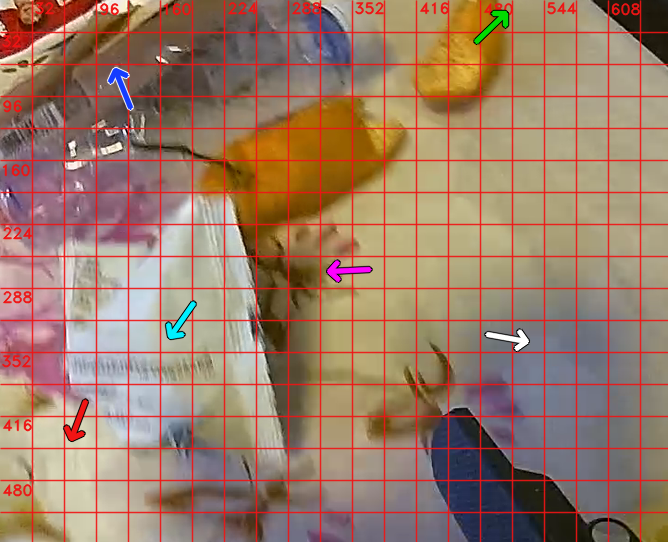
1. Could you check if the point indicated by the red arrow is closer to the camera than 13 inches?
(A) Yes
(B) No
A
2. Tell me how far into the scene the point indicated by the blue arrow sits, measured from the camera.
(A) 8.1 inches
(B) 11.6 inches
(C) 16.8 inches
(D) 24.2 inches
A
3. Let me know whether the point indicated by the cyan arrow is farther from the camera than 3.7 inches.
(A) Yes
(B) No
A
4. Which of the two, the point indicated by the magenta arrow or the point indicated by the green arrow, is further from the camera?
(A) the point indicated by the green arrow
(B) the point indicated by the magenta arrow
A
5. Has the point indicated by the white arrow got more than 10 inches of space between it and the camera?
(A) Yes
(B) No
B
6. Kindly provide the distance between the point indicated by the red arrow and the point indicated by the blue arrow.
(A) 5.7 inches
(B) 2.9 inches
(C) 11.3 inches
A
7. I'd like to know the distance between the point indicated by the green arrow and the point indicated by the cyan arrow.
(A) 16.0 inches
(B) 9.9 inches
B
